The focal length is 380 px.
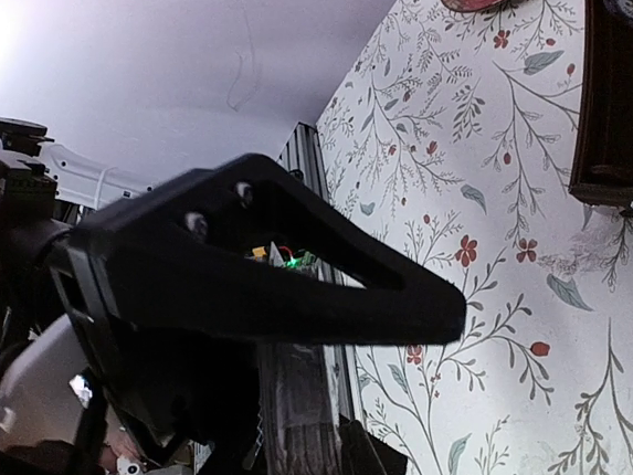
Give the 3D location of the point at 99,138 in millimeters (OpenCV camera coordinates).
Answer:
(-391, -180, 589)

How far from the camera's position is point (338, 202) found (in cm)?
40.5

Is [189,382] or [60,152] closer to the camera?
[189,382]

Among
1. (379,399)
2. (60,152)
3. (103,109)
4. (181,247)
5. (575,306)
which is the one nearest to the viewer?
(181,247)

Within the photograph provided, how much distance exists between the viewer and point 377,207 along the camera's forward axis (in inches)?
13.21

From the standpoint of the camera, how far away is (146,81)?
1.718ft

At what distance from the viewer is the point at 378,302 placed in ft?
0.250

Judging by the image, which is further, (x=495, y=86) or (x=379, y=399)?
(x=379, y=399)

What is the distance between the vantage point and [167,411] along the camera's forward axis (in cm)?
10.0

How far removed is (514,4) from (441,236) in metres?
0.191

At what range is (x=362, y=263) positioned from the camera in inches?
3.64

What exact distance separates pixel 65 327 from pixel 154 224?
0.052 meters

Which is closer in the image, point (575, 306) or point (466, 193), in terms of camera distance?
point (575, 306)

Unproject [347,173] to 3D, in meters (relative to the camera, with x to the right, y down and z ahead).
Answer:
(0.034, -0.069, 0.404)

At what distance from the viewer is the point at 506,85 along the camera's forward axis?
0.729 ft

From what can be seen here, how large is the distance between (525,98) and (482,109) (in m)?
0.038

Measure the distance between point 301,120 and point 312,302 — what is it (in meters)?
0.580

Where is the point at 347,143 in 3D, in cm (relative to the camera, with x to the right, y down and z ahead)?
(3.6, -10.9, 42.5)

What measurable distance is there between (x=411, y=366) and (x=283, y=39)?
18.58 inches

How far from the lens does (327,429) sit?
0.075 meters

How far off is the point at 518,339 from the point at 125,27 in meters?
0.600

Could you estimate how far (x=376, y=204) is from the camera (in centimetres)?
33.6

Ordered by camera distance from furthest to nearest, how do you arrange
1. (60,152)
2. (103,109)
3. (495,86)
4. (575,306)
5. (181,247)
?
1. (103,109)
2. (60,152)
3. (495,86)
4. (575,306)
5. (181,247)
